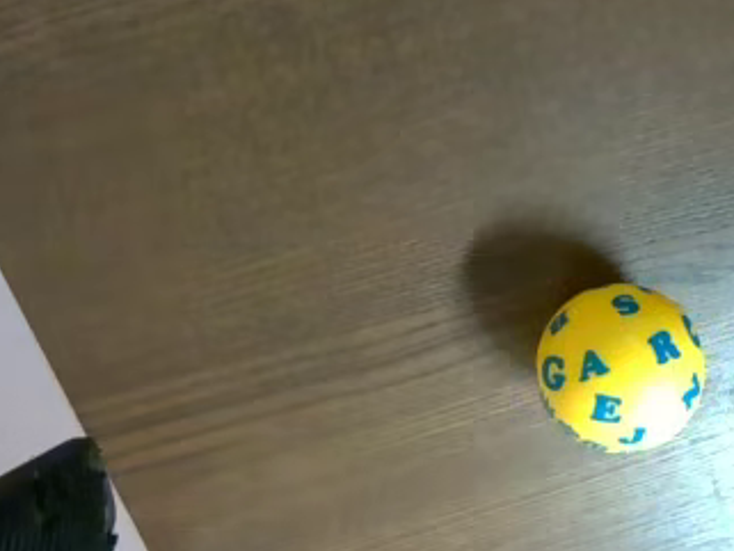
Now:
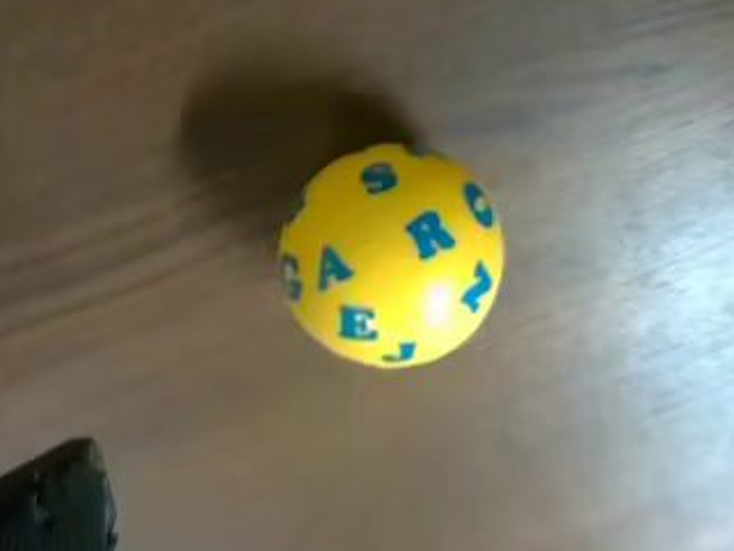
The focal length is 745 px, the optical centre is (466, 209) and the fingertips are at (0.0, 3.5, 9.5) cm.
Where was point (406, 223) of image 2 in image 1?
[648, 337]
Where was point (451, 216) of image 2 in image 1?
[678, 335]
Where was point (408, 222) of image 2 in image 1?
[649, 337]
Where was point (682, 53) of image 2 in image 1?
out of view
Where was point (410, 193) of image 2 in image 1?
[649, 316]
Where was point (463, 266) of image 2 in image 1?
[684, 373]
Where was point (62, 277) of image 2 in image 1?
[362, 364]
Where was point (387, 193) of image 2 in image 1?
[633, 315]
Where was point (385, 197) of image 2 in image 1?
[631, 318]
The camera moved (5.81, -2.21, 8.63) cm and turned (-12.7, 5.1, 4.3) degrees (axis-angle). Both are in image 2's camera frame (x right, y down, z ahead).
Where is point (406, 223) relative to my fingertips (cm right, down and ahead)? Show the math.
Match in image 1: (648, 337)
Lens distortion: small
Without the rotation = (648, 337) rotated by (12.7, -5.1, -4.3) degrees = (580, 159)
Parallax in x = 580 - 406 = 174 px
Pixels from centre = 580 - 466 = 114 px
Depth = (focal length · move right - pixels from centre · move ahead) / parallax = (745 · 5.81 - 114 · 8.63) / 174 = (4328.45 - 983.82) / 174 = 3344.63 / 174 = 19.2 cm
Right of the camera = (x - centre x) · depth / focal length = (406 - 466) · 19.2 / 745 = -1.5 cm
Down from the camera = (y - centre y) · depth / focal length = (223 - 209) · 19.2 / 745 = 0.4 cm
From the fingertips = (right, down, depth) - fingertips = (-1.5, 0.4, 19.2) - (0.0, 3.5, 9.5) = (-1.5, -3.1, 9.7) cm
Is that point where the fingertips would close? no
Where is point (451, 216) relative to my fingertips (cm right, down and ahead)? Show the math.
Match in image 1: (678, 335)
Lens distortion: small
Without the rotation = (678, 335) rotated by (12.7, -5.1, -4.3) degrees = (608, 155)
Parallax in x = 608 - 451 = 157 px
Pixels from centre = 608 - 466 = 142 px
Depth = (focal length · move right - pixels from centre · move ahead) / parallax = (745 · 5.81 - 142 · 8.63) / 157 = (4328.45 - 1225.46) / 157 = 3102.99 / 157 = 19.8 cm
Right of the camera = (x - centre x) · depth / focal length = (451 - 466) · 19.8 / 745 = -0.4 cm
Down from the camera = (y - centre y) · depth / focal length = (216 - 209) · 19.8 / 745 = 0.2 cm
From the fingertips = (right, down, depth) - fingertips = (-0.4, 0.2, 19.8) - (0.0, 3.5, 9.5) = (-0.4, -3.3, 10.3) cm
Is that point where the fingertips would close? no
